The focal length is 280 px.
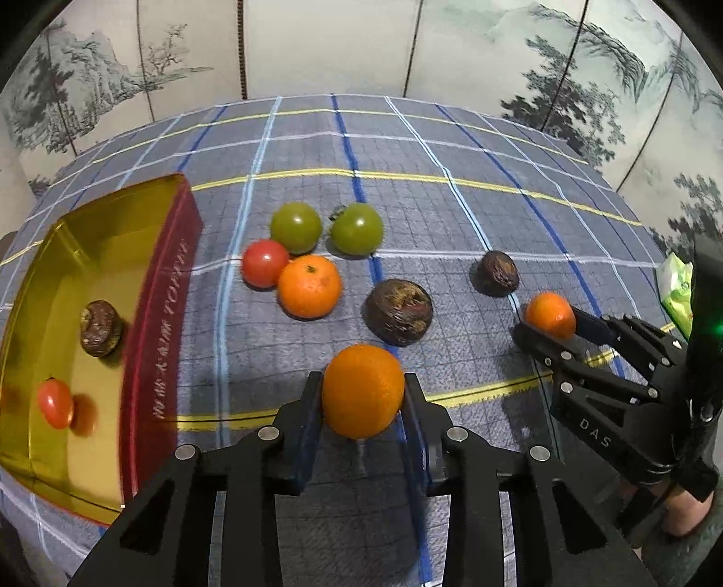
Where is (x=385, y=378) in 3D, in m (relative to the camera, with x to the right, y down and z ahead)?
(0.009, 0.032, 0.101)

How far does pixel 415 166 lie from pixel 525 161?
234 millimetres

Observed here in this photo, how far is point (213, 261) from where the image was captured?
7.34 inches

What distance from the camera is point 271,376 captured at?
5.64 inches

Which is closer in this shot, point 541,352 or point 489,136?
point 541,352

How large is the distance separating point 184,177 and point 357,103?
14.71 inches

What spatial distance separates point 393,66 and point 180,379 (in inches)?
36.03

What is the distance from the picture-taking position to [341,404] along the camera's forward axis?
0.097 metres

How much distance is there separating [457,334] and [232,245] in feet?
0.567

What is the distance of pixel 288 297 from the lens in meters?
0.152

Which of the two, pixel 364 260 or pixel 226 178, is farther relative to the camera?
pixel 226 178

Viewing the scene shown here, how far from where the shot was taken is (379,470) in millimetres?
120

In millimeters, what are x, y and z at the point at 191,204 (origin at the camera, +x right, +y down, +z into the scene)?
(-131, -70, 180)

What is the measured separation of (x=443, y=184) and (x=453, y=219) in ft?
0.190

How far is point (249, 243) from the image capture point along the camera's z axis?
0.652ft

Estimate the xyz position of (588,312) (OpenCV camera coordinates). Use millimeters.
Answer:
(208, 15, 195)

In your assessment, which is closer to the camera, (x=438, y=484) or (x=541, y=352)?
(x=438, y=484)

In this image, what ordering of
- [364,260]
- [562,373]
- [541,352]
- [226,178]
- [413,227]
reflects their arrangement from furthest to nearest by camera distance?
[226,178]
[413,227]
[364,260]
[541,352]
[562,373]

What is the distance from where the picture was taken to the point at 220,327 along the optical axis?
0.156m

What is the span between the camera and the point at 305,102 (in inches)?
16.07

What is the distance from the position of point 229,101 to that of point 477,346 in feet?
3.121

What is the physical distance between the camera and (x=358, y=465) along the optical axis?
0.395 feet

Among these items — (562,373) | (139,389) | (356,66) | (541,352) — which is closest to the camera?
(139,389)
